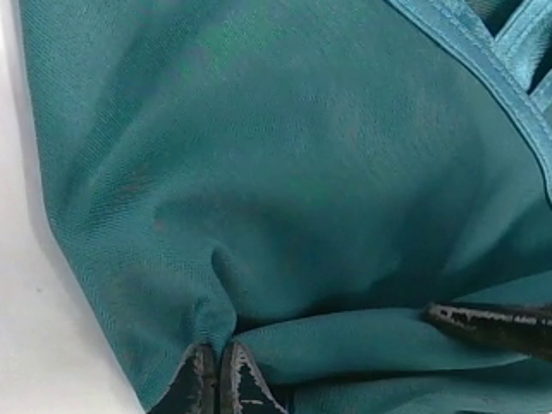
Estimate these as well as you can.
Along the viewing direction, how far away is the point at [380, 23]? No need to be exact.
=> 17 centimetres
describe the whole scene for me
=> A teal piece of fabric fills most of the view, lying in folds on a white surface. Dark, worn gripper tips come in from the bottom edge, and another dark, scuffed tip reaches in from the right. Lighter blue-teal edging or straps show in the upper right corner.
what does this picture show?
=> A close-up of folded teal fabric on a white surface, with dark, scuffed gripper tips at the bottom and right edges.
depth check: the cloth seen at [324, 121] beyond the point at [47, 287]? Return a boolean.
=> true
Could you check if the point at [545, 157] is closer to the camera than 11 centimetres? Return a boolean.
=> false
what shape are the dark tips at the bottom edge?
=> Tapered, narrowing to a point
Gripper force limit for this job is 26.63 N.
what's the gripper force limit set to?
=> 26.63 N
